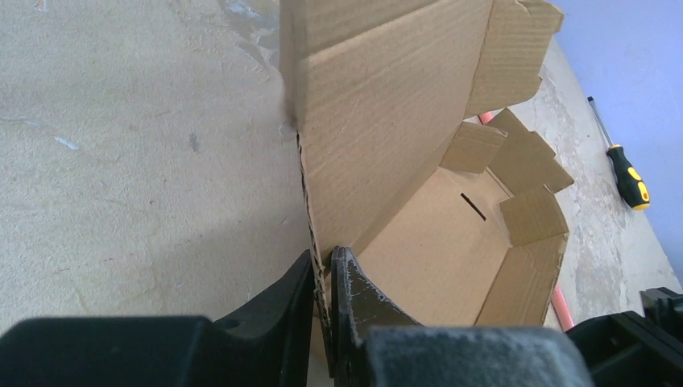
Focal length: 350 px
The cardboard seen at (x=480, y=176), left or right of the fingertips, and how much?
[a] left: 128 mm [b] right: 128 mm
[b] right: 128 mm
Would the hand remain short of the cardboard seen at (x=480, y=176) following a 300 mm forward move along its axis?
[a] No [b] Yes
[a] No
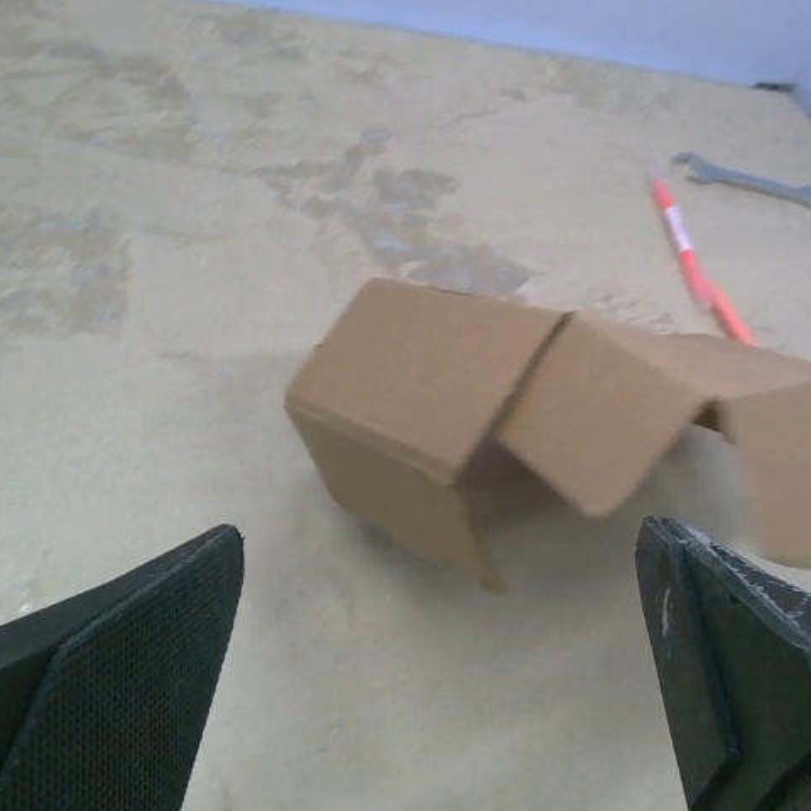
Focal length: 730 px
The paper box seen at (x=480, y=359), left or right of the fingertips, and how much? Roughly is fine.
Right: 6 mm
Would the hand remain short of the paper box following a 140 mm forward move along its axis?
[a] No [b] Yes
[a] No
